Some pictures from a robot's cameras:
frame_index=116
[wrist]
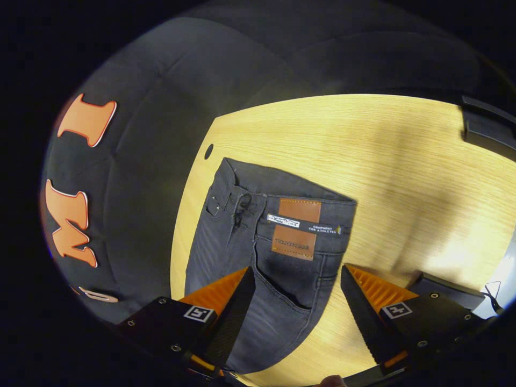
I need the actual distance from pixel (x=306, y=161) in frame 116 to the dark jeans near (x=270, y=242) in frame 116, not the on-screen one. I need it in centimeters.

11.4 cm

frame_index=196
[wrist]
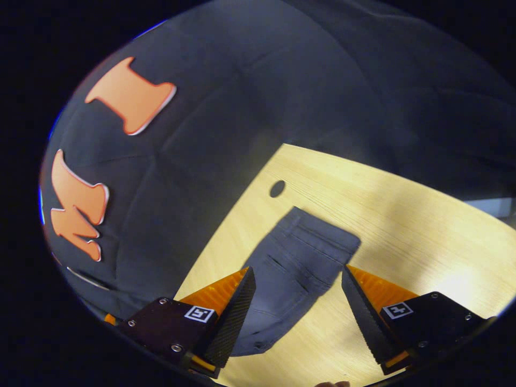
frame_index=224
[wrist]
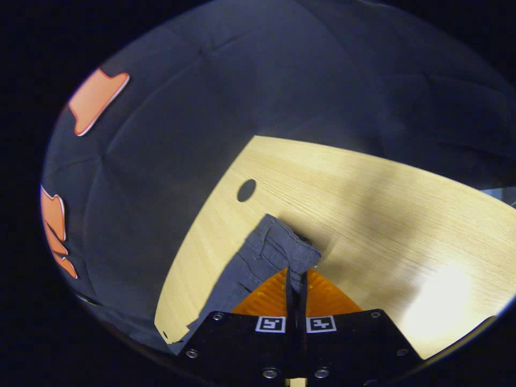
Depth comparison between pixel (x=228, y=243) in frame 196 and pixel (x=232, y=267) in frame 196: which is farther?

Pixel (x=228, y=243) in frame 196

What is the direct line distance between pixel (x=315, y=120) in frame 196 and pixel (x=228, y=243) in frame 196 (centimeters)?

50.5 cm

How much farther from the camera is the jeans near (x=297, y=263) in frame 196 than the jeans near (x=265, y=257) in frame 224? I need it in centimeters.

6.9 cm

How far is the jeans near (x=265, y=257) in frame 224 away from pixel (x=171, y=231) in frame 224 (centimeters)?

31.6 cm

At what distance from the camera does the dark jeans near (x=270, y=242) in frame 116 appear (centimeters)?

19.2 cm

